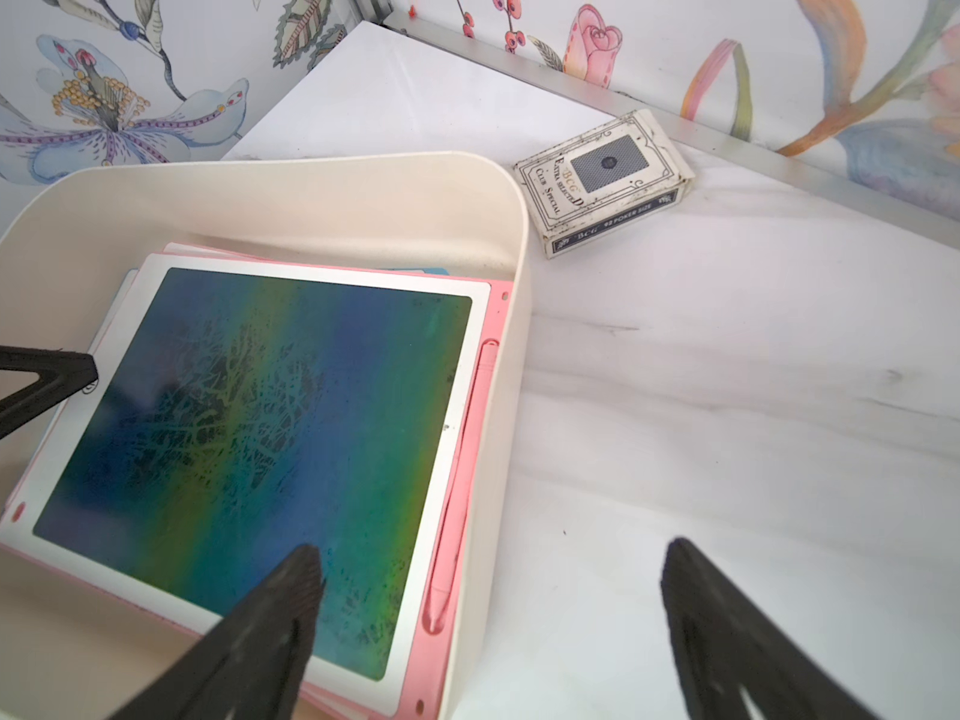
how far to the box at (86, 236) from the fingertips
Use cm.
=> 37 cm
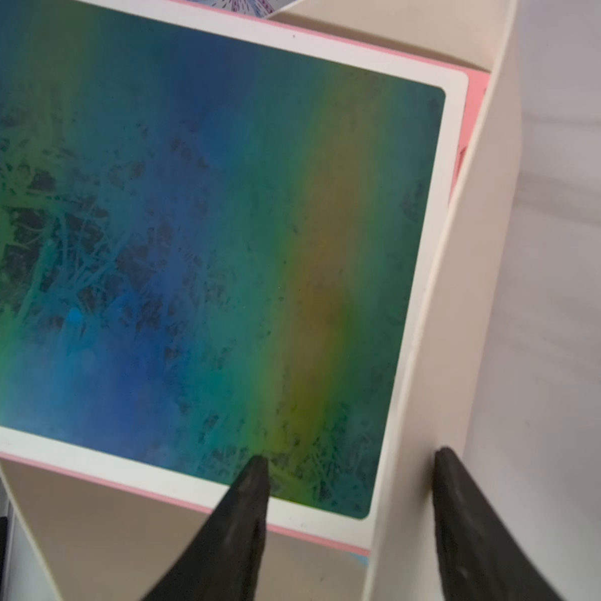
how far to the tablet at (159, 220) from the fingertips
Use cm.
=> 11 cm
